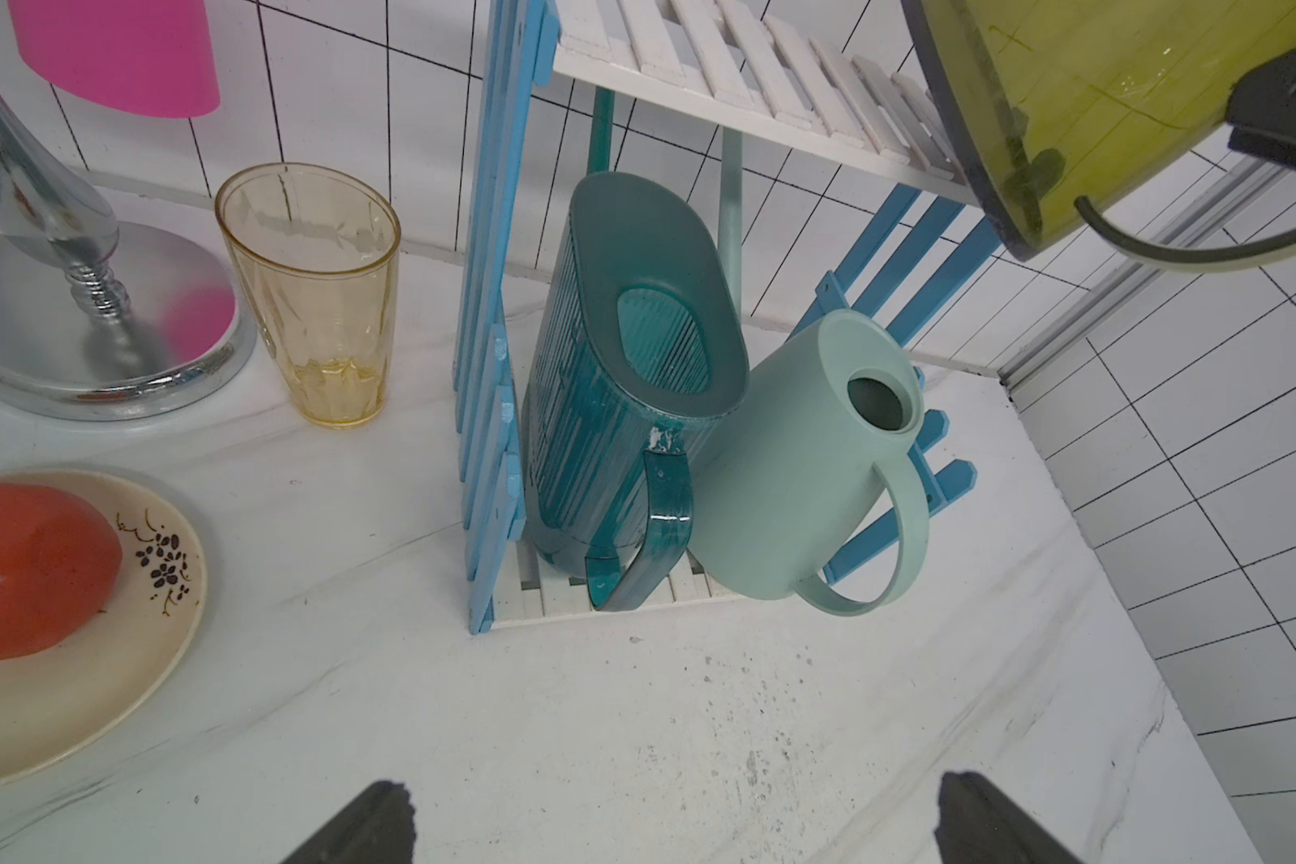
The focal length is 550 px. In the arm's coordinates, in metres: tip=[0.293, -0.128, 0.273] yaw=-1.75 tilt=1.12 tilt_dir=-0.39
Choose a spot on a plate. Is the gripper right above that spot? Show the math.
Plate: pixel (32, 698)
Going straight down, the gripper lands at: (461, 859)
Error right in the picture: about -0.208 m
Error up in the picture: about 0.059 m
Picture right, in the arm's axes = (cos(yaw), sin(yaw)) = (cos(-1.75), sin(-1.75)) = (-0.178, -0.984)
Picture up, in the arm's axes = (-sin(yaw), cos(yaw)) = (0.984, -0.178)
Move = error right * picture right + error up * picture up = -0.208 * (-0.178, -0.984) + 0.059 * (0.984, -0.178) = (0.095, 0.194) m
Target = tip + move = (0.293, -0.128) + (0.095, 0.194) = (0.388, 0.066) m
Length of the move = sqrt(0.095^2 + 0.194^2) = 0.216 m
Lined up (within 0.02 m)? 0.216 >= 0.02, so no
